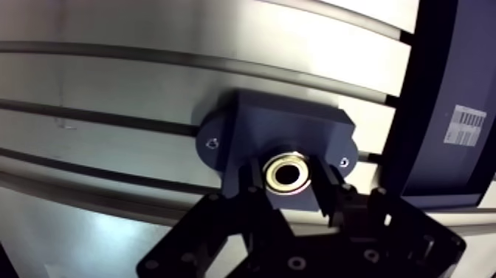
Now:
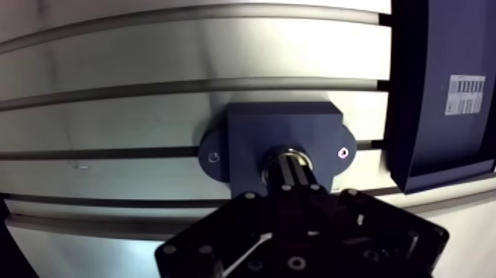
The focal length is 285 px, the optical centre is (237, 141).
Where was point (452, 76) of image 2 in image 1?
[457, 106]
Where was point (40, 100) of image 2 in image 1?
[40, 49]
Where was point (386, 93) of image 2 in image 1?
[393, 109]
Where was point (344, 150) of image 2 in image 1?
[345, 160]
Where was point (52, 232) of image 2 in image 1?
[23, 193]
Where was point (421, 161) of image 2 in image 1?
[414, 183]
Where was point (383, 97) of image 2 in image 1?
[390, 113]
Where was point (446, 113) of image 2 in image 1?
[445, 141]
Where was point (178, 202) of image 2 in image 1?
[163, 182]
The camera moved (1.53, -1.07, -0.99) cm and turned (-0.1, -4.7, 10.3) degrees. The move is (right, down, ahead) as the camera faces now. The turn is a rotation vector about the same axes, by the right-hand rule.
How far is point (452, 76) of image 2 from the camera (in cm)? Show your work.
Match in image 1: (457, 106)
Lens distortion: too large to triangulate
Depth by eye ≈ 17.9 cm
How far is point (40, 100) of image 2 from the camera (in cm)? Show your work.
Match in image 1: (40, 49)
Lens distortion: too large to triangulate
Depth by eye ≈ 19.2 cm
